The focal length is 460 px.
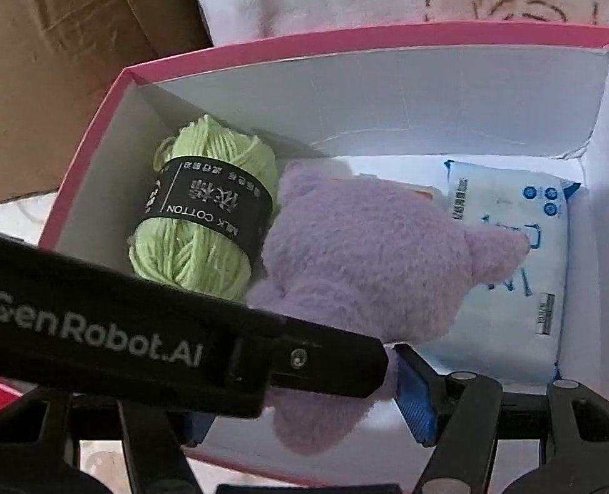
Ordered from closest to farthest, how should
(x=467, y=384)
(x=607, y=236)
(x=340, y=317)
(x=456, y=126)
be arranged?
(x=467, y=384), (x=340, y=317), (x=607, y=236), (x=456, y=126)

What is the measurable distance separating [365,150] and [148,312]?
239mm

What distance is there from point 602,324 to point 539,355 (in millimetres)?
42

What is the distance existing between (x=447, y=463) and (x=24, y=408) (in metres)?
0.077

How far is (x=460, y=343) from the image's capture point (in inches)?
8.67

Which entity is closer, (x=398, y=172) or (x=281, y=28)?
(x=281, y=28)

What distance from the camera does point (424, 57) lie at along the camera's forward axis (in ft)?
0.696

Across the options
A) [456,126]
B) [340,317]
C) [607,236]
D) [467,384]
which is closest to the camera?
[467,384]

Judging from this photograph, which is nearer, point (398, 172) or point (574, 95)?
point (574, 95)

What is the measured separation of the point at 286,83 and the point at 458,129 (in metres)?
0.099

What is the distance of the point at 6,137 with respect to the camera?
0.317 metres

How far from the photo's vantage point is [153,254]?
8.97 inches

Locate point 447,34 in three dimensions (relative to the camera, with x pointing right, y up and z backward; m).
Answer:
(0.068, 0.101, -0.198)

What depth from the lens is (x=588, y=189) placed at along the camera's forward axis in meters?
0.231

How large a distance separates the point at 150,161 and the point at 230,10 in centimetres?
10.4

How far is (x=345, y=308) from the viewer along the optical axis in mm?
115

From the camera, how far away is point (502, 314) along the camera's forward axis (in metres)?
0.211

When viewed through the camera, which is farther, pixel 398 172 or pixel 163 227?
pixel 398 172

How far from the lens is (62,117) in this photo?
29.1cm

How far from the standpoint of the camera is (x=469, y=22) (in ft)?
0.622

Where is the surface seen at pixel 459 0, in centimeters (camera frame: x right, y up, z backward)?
(7.5, 11.9, -19.5)

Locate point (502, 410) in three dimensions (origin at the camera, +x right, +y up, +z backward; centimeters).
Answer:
(3.9, -3.2, -8.2)

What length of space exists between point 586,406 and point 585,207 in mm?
192
